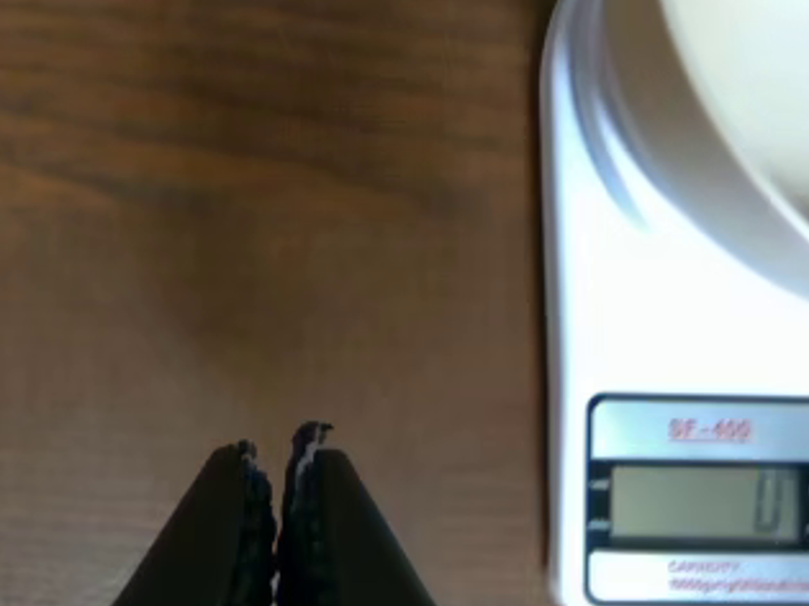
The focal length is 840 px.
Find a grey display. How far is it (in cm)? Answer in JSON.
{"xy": [679, 502], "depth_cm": 22.0}
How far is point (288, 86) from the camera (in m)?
0.258
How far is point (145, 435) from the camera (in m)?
0.235
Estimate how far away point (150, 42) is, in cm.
25.9
